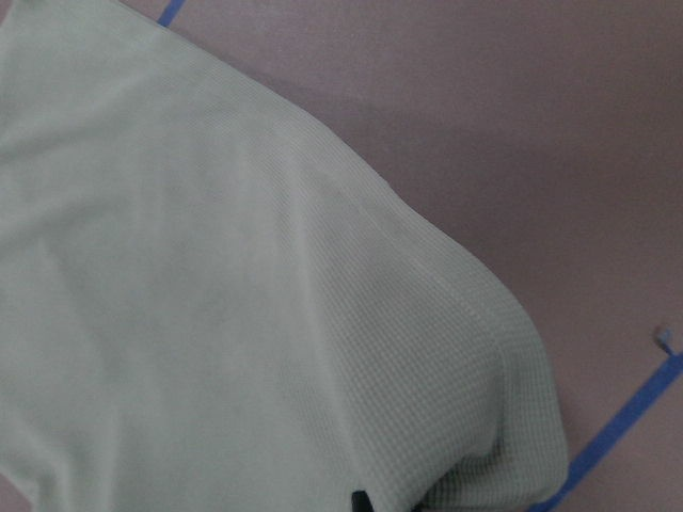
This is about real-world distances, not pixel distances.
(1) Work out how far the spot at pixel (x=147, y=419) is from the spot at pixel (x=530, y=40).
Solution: 13.0 inches
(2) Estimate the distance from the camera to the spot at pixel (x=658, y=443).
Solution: 10.3 inches
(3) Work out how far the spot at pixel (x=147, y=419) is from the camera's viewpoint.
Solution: 12.2 inches
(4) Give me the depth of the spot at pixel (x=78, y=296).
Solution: 13.0 inches
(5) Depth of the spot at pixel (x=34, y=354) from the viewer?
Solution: 13.0 inches
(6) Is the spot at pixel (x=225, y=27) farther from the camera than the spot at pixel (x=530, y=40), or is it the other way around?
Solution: the spot at pixel (x=225, y=27)
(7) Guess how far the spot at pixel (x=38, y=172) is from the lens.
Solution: 14.0 inches
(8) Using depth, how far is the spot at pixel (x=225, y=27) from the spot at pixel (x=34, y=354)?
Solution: 10.2 inches
